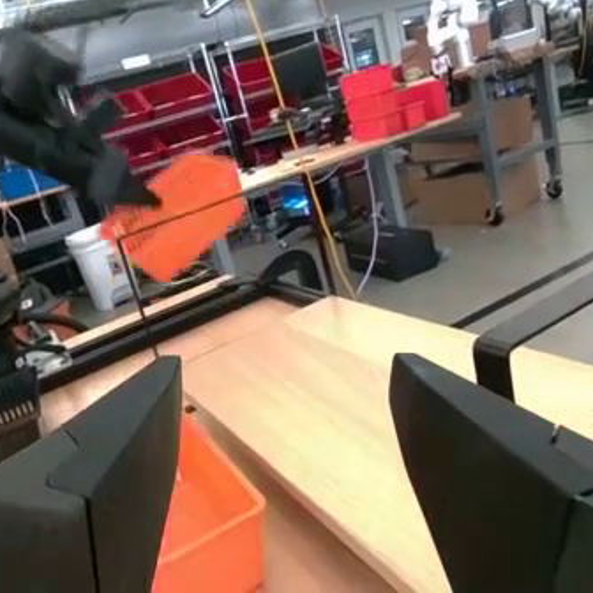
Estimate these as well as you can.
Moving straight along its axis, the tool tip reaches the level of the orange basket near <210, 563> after 133 millimeters.
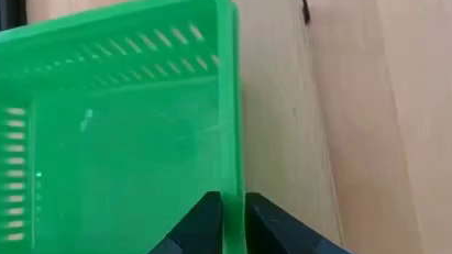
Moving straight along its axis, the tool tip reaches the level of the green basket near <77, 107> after 106 millimeters.
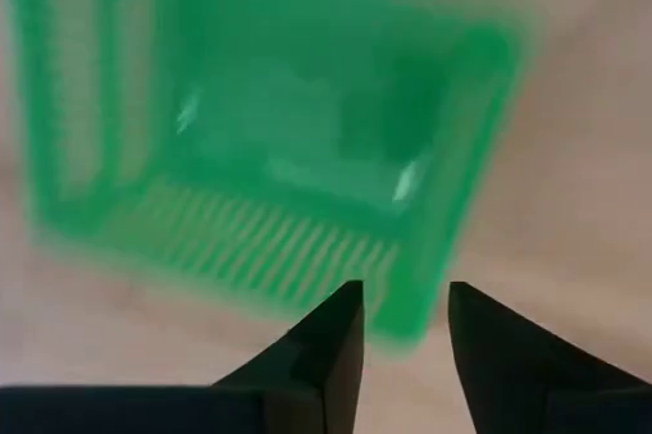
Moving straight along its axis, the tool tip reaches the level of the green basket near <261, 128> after 101 millimeters.
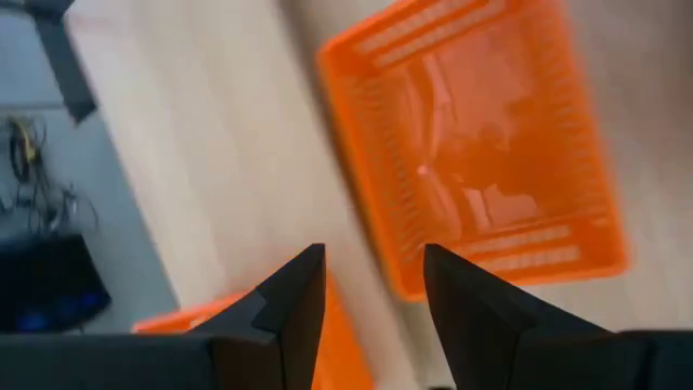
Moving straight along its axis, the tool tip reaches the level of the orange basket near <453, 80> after 138 millimeters.
